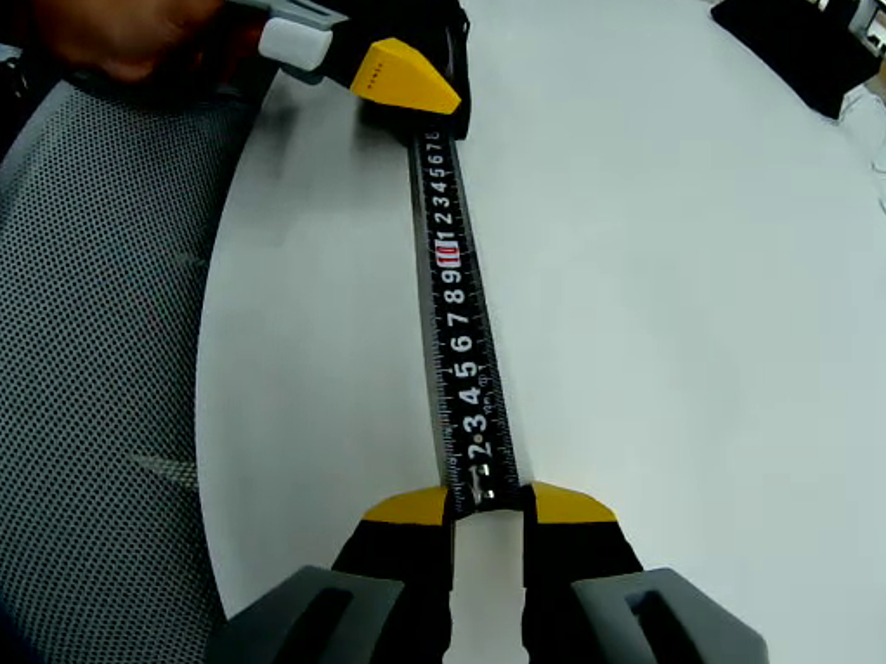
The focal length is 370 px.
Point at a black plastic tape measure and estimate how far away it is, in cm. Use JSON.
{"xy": [469, 401], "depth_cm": 11.7}
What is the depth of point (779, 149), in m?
0.209
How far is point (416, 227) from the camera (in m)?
0.165
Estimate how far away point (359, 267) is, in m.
0.164
